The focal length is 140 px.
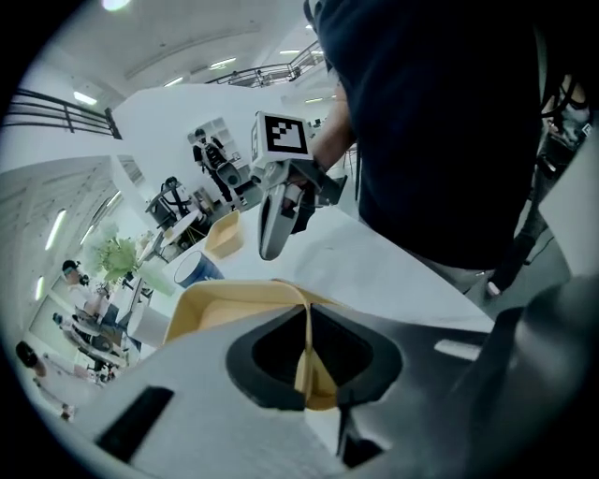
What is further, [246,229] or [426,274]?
[246,229]

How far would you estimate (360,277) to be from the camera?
0.690 feet

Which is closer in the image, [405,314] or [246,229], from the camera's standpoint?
[405,314]

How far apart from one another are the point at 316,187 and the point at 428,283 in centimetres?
21.5

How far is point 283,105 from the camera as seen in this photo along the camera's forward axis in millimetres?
2966

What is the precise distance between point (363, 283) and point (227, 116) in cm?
414.0

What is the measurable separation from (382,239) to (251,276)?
0.900ft

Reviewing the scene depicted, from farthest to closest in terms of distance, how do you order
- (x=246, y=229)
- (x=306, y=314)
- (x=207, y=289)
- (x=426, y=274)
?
1. (x=246, y=229)
2. (x=426, y=274)
3. (x=207, y=289)
4. (x=306, y=314)

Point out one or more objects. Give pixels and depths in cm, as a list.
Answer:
- held container [219, 304]: 15.2 cm

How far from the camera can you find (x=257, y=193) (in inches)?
114.47

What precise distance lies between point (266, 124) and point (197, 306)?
23.8cm

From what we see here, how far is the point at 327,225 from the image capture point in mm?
324

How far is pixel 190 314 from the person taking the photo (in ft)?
0.454

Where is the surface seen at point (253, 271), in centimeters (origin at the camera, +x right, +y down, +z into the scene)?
(-11.1, 7.9, 29.4)

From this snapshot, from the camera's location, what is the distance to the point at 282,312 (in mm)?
91

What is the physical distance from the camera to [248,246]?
0.366 metres

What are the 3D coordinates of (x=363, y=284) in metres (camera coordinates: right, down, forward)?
(0.091, 0.076, 0.200)

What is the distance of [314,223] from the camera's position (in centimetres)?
34.8
